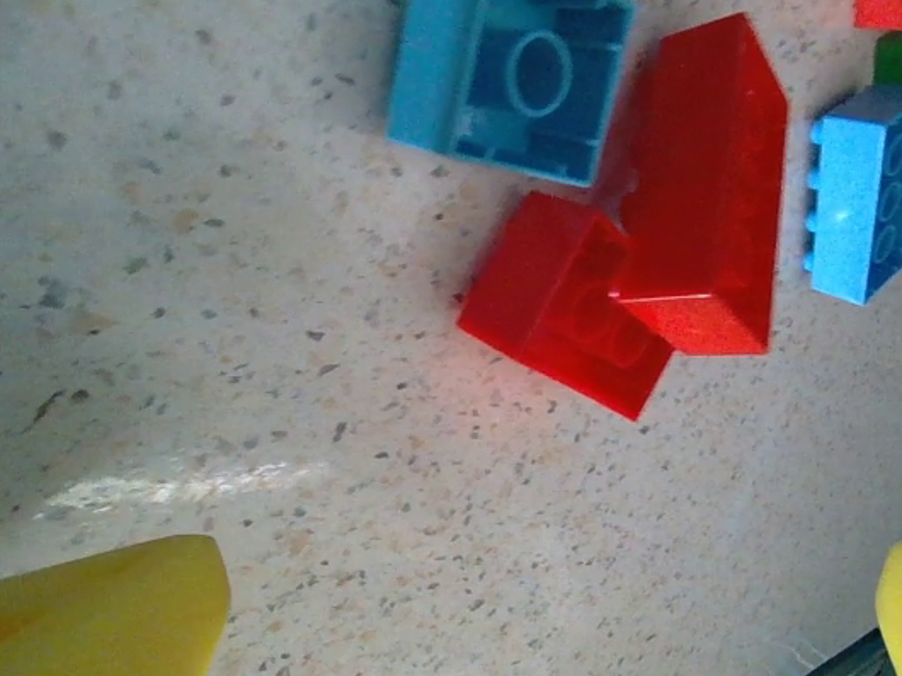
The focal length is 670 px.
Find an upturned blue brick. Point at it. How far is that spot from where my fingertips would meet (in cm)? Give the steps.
Where the fingertips would meet: at (550, 572), depth ~ 9.3 cm
Upturned blue brick: at (508, 58), depth ~ 10.0 cm
Ahead = object depth - fingertip depth = 10.0 - 9.3 = 0.7 cm
Right of the fingertips ~ -0.6 cm
Down from the fingertips ~ -7.5 cm
Total distance = sqrt(ahead**2 + right**2 + down**2) = sqrt(0.7**2 + (-0.6)**2 + (-7.5)**2) = 7.6 cm
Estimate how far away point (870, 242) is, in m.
0.21
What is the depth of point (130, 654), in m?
0.07
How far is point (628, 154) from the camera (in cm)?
15.1
